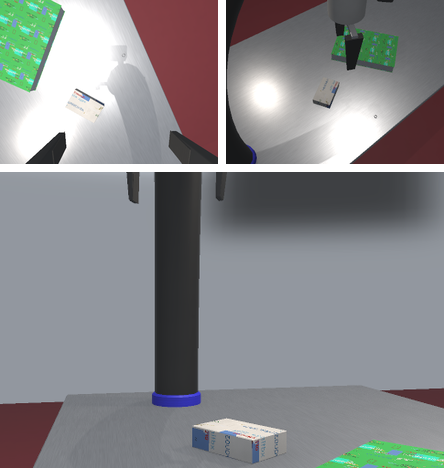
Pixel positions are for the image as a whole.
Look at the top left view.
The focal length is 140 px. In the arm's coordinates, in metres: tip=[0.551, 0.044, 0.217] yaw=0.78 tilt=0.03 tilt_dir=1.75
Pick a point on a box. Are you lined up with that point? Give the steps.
Box: at (85, 105)
Where the gripper would land: (107, 92)
Gap right in the picture: about -0.067 m
Gap up in the picture: about -0.034 m
Picture right, in the arm's axes = (cos(yaw), sin(yaw)) = (cos(0.78), sin(0.78)) = (0.711, 0.703)
Picture up, in the arm's axes = (-sin(yaw), cos(yaw)) = (-0.703, 0.711)
Move = gap right * picture right + gap up * picture up = -0.067 * (0.711, 0.703) + (-0.034) * (-0.703, 0.711) = (-0.024, -0.071) m
Target = tip + move = (0.551, 0.044) + (-0.024, -0.071) = (0.527, -0.027) m
Distance to move = sqrt((-0.024)^2 + (-0.071)^2) = 0.075 m
Lined up (within 0.02 m)? 0.075 >= 0.02, so no
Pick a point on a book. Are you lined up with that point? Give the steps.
Book: at (17, 34)
Where the gripper would land: (107, 92)
Gap right in the picture: about -0.233 m
Gap up in the picture: about 0.163 m
Picture right, in the arm's axes = (cos(yaw), sin(yaw)) = (cos(0.78), sin(0.78)) = (0.711, 0.703)
Picture up, in the arm's axes = (-sin(yaw), cos(yaw)) = (-0.703, 0.711)
Move = gap right * picture right + gap up * picture up = -0.233 * (0.711, 0.703) + 0.163 * (-0.703, 0.711) = (-0.280, -0.048) m
Target = tip + move = (0.551, 0.044) + (-0.280, -0.048) = (0.271, -0.004) m
Distance to move = sqrt((-0.280)^2 + (-0.048)^2) = 0.284 m
Lined up (within 0.02 m)? 0.284 >= 0.02, so no
